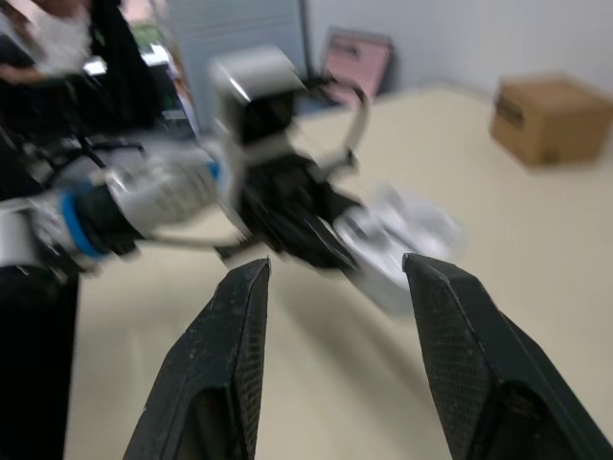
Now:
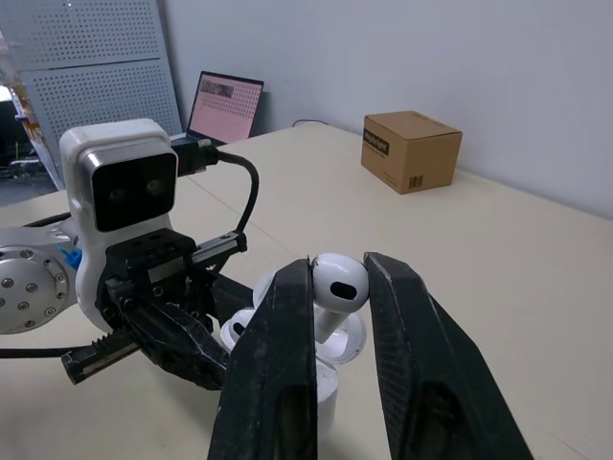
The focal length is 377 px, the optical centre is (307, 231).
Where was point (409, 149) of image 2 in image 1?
[546, 123]
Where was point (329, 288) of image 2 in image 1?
moved
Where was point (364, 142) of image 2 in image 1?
[495, 112]
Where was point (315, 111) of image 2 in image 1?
[445, 73]
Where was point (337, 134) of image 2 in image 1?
[466, 100]
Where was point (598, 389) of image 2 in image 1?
out of view
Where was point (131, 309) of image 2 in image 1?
moved
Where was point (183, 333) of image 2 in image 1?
moved
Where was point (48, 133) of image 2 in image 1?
[194, 90]
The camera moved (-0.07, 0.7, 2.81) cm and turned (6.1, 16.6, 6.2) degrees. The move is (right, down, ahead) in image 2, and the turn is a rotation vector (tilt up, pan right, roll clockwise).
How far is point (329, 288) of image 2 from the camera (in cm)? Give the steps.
In image 1: it moved, so can't triangulate
Estimated depth ~ 9.4 cm
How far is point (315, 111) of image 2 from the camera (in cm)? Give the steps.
In image 1: (445, 73)
Lens distortion: small
Without the rotation = (445, 73) rotated by (-6.1, -16.6, -6.2) degrees = (313, 118)
Shift in y = 118 - 111 = 7 px, too small to triangulate
Estimated depth ~ 89.8 cm
